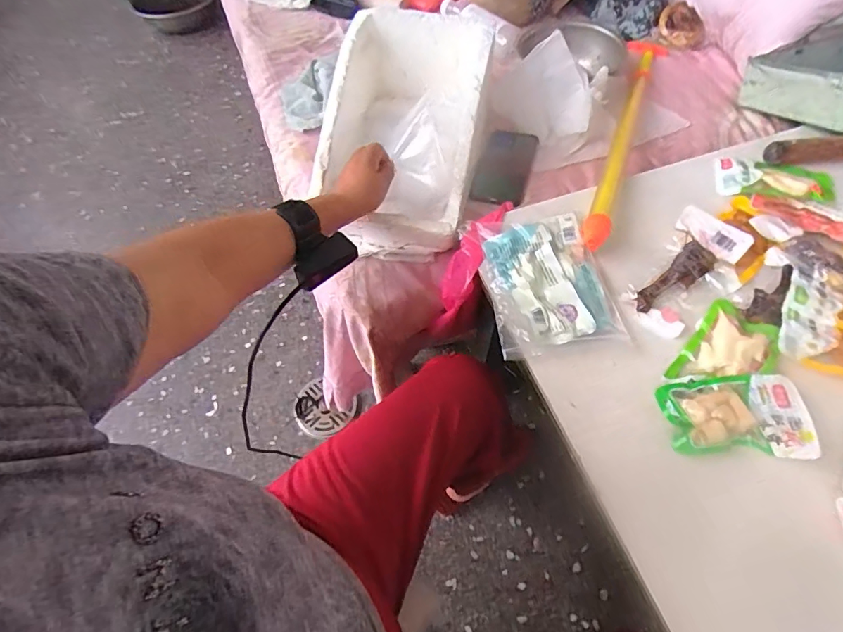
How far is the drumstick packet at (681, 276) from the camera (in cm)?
51.1
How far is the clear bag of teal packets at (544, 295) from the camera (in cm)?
51.4
